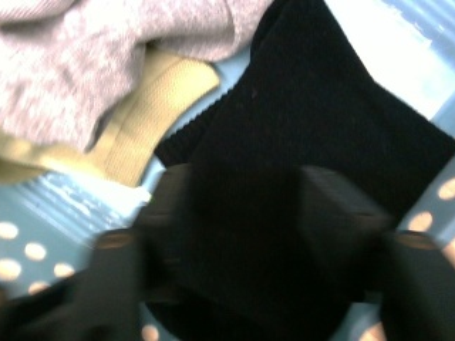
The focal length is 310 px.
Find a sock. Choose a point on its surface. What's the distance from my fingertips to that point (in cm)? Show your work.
Where the fingertips would meet: pixel (242, 188), depth: about 11.2 cm
Sock: pixel (307, 112), depth: about 10.8 cm
Ahead = object depth - fingertip depth = 10.8 - 11.2 = -0.4 cm
Right of the fingertips: about 2.2 cm
Down from the fingertips: about -2.7 cm
Straight-line distance = sqrt(ahead^2 + right^2 + down^2) = sqrt((-0.4)^2 + 2.2^2 + (-2.7)^2) = 3.5 cm
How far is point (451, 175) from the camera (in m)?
0.11
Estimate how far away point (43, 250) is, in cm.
13.4
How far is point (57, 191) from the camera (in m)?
0.15
